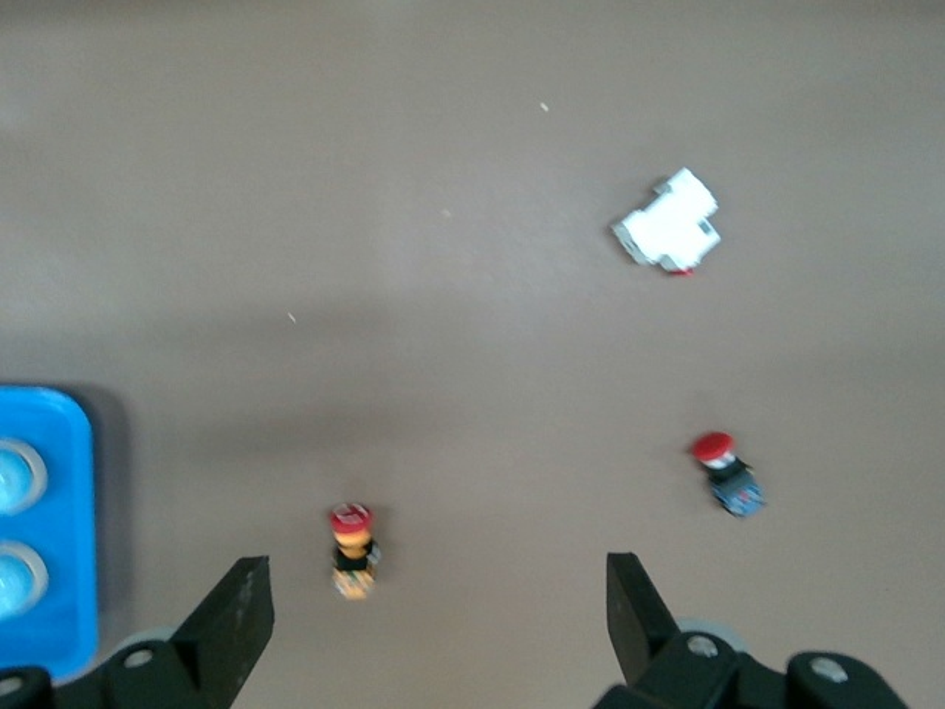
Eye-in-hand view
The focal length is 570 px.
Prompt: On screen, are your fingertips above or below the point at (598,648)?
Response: In the image, the fingertips are above the point at (598,648).

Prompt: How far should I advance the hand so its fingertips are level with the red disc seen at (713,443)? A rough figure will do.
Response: Something like 37 cm.

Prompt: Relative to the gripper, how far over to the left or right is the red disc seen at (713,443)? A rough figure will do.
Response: Just about 24 cm to the right.

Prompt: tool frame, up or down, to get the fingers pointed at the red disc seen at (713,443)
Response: Go down.

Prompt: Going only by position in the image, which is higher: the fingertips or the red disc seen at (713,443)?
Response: In the image, the red disc seen at (713,443) appears higher than the fingertips.

